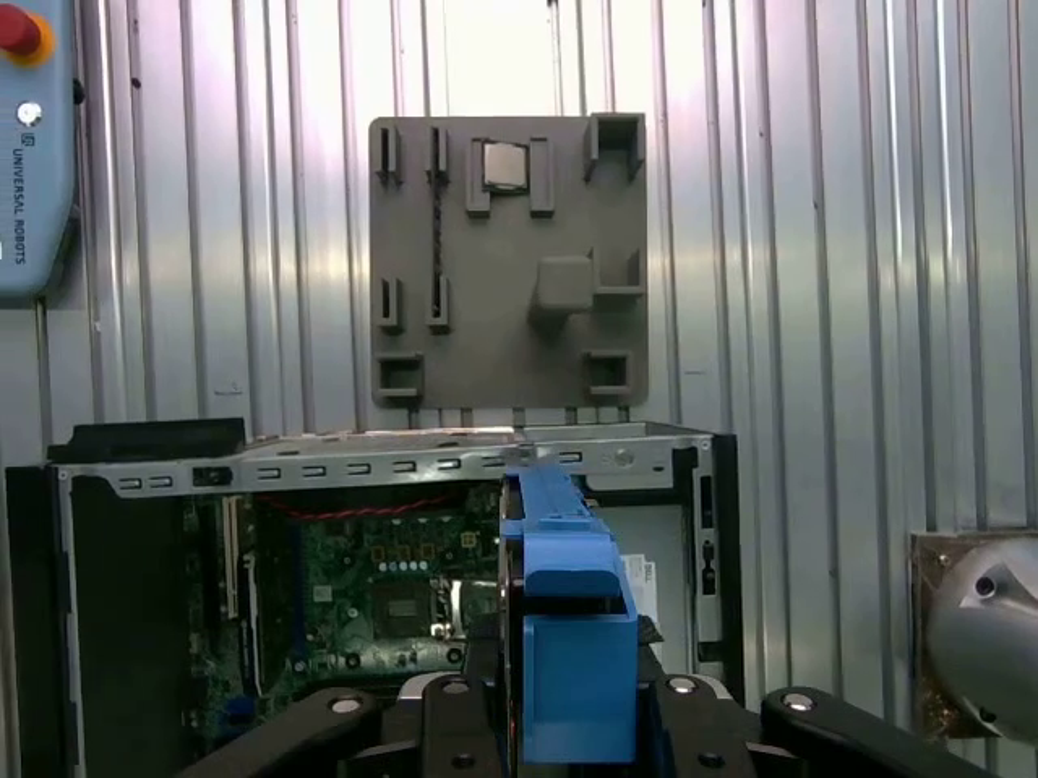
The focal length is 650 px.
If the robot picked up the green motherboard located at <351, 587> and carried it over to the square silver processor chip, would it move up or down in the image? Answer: up
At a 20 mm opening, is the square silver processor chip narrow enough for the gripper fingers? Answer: No
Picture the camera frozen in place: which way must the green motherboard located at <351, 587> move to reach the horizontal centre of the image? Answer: right
